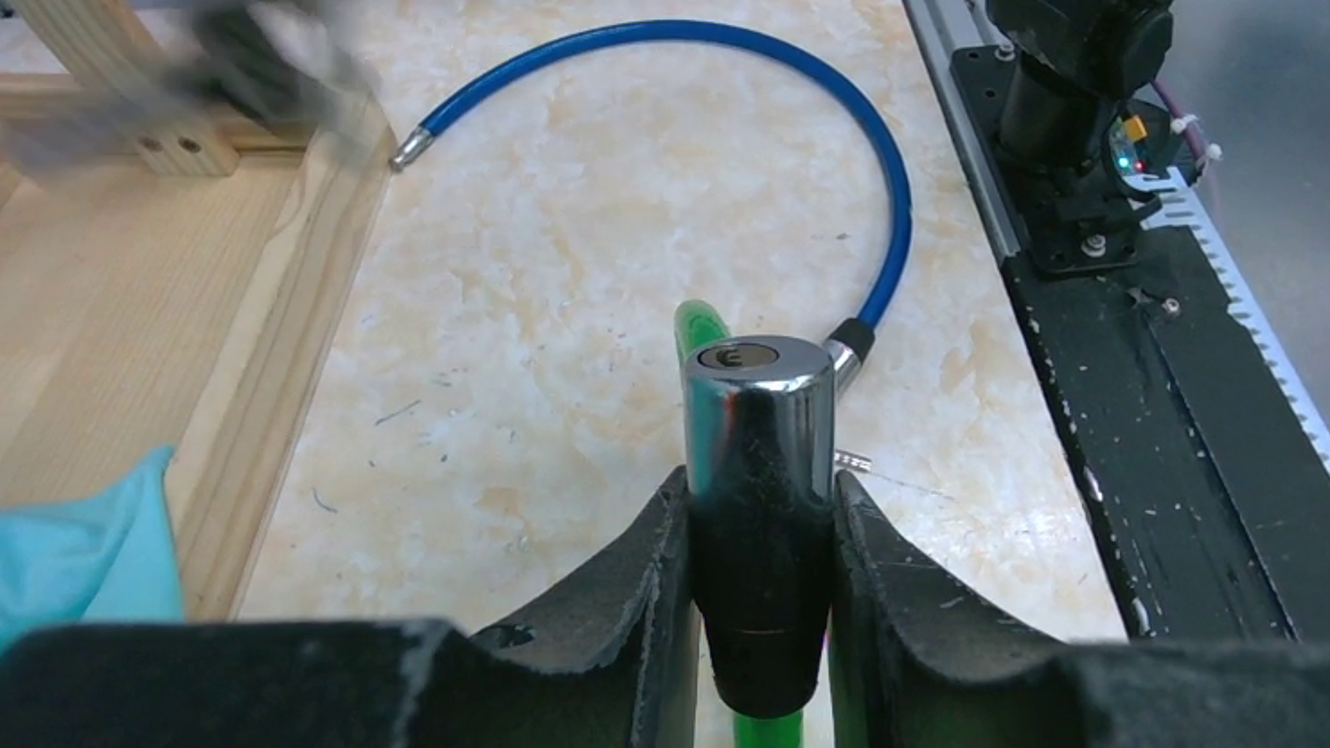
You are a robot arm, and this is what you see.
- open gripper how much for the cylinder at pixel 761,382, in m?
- ~0.020 meters
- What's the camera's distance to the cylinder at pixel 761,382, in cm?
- ~9.9 centimeters
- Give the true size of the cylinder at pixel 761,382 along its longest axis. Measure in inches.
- ~2.3 inches
